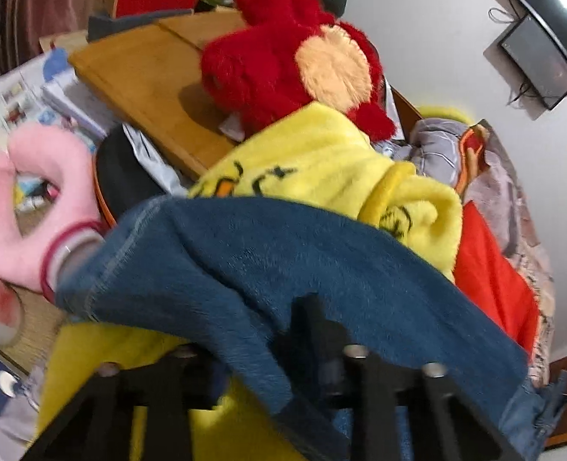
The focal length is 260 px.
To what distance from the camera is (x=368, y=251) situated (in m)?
0.14

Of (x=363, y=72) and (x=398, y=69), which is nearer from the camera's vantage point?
(x=363, y=72)

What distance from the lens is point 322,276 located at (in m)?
0.12

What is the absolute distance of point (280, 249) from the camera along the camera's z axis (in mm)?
128

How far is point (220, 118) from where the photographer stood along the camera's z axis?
261 millimetres

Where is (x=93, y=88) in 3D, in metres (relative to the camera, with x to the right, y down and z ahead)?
(-0.212, -0.163, 0.207)

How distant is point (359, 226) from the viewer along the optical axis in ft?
0.47

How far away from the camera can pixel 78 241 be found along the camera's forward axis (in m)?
0.17

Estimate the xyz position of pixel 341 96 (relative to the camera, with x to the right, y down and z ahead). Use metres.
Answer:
(0.063, -0.143, 0.251)

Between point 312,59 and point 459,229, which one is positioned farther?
point 312,59

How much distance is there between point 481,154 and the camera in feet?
1.26

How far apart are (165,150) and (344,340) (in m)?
0.23

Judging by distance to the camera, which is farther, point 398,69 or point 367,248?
point 398,69

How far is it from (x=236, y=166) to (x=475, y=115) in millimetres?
1355

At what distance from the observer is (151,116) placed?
0.740 ft

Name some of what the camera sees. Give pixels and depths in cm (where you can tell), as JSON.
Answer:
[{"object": "sleeve cuff", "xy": [117, 255]}, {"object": "red plush toy", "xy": [292, 58], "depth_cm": 21.5}, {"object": "wooden board", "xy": [151, 79], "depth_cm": 23.6}, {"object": "pink cushion", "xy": [35, 208]}, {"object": "yellow fleece garment", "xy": [314, 165], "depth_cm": 16.7}]

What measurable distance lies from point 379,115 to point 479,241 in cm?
21.6

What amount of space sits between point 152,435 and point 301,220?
0.393ft
